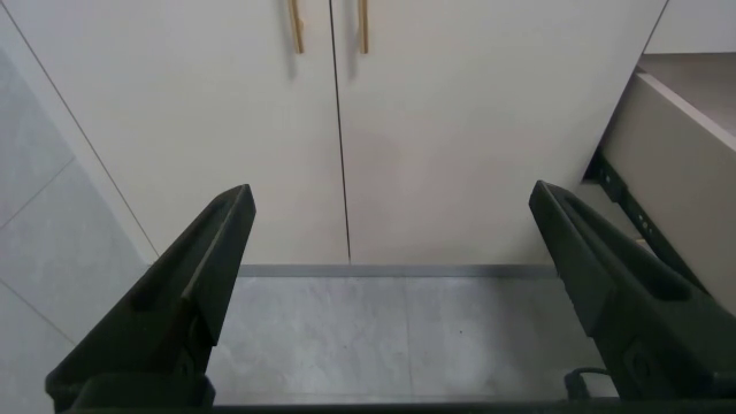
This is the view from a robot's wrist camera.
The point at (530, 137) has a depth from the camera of 565 millimeters.
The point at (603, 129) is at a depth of 554 millimeters.
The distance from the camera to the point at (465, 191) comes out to 640 millimeters.
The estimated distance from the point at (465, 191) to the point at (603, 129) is 223 millimeters.
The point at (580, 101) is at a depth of 524 millimeters.
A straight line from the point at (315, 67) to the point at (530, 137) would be 334 millimeters long.
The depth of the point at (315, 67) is 494 millimeters.
